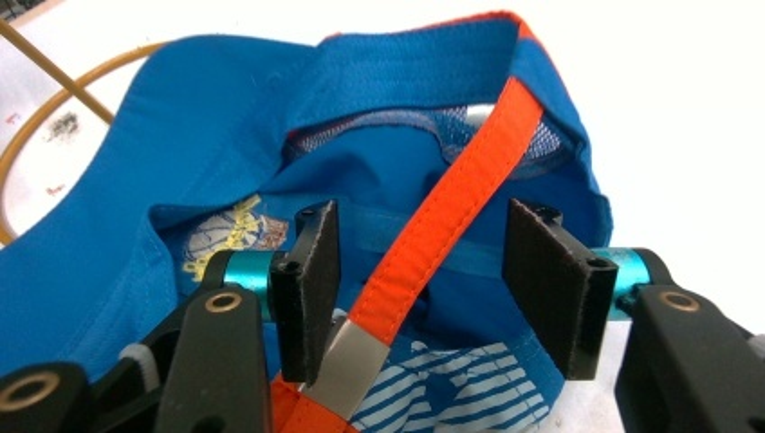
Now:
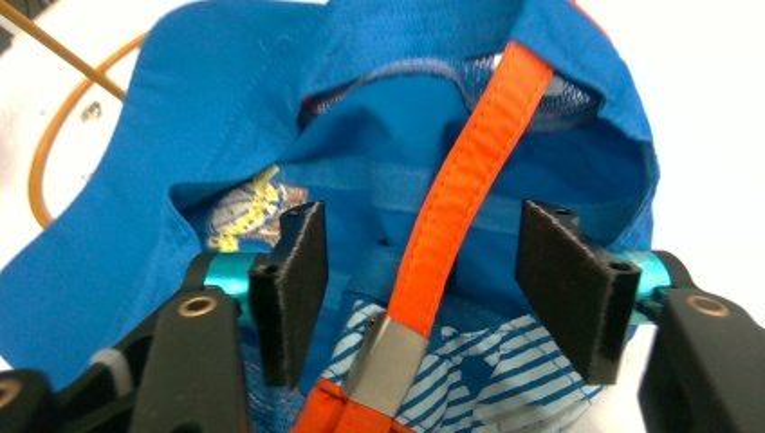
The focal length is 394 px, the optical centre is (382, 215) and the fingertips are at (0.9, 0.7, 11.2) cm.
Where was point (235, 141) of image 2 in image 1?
[219, 168]
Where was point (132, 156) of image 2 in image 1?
[112, 176]
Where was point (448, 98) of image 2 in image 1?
[428, 149]
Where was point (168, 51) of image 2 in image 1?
[162, 79]
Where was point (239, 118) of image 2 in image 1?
[224, 146]
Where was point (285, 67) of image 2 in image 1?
[274, 102]
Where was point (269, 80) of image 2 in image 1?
[258, 112]
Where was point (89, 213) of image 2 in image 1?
[59, 229]
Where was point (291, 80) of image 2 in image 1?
[279, 114]
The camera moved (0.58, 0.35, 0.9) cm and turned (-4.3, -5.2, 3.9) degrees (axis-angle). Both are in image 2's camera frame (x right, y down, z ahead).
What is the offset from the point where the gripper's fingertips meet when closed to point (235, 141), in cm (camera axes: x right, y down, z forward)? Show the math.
In image 1: (219, 168)
Lens distortion: small
Corrected for the turn = (219, 168) rotated by (4.3, 5.2, -3.9) degrees = (254, 150)
Parallax in x = 254 - 235 = 19 px
Pixels from centre = 254 - 382 = -128 px
Depth = (focal length * move right - pixels from centre * move ahead) / parallax = (394 * 0.58 - (-128) * 0.9) / 19 = (228.52 - (-115.2)) / 19 = 343.72 / 19 = 18.1 cm
Right of the camera = (x - centre x) * depth / focal length = (235 - 382) * 18.1 / 394 = -6.8 cm
Down from the camera = (y - centre y) * depth / focal length = (141 - 215) * 18.1 / 394 = -3.4 cm
From the fingertips = (right, down, depth) - fingertips = (-6.8, -3.4, 18.1) - (0.9, 0.7, 11.2) = (-7.7, -4.1, 6.9) cm
Is that point where the fingertips would close? no
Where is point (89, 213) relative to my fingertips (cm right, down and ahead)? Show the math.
In image 1: (59, 229)
Lens distortion: small
Corrected for the turn = (59, 229) rotated by (4.3, 5.2, -3.9) degrees = (116, 219)
Parallax in x = 116 - 89 = 27 px
Pixels from centre = 116 - 382 = -266 px
Depth = (focal length * move right - pixels from centre * move ahead) / parallax = (394 * 0.58 - (-266) * 0.9) / 27 = (228.52 - (-239.4)) / 27 = 467.92 / 27 = 17.3 cm
Right of the camera = (x - centre x) * depth / focal length = (89 - 382) * 17.3 / 394 = -12.9 cm
Down from the camera = (y - centre y) * depth / focal length = (213 - 215) * 17.3 / 394 = -0.1 cm
From the fingertips = (right, down, depth) - fingertips = (-12.9, -0.1, 17.3) - (0.9, 0.7, 11.2) = (-13.8, -0.8, 6.1) cm
Is that point where the fingertips would close? no
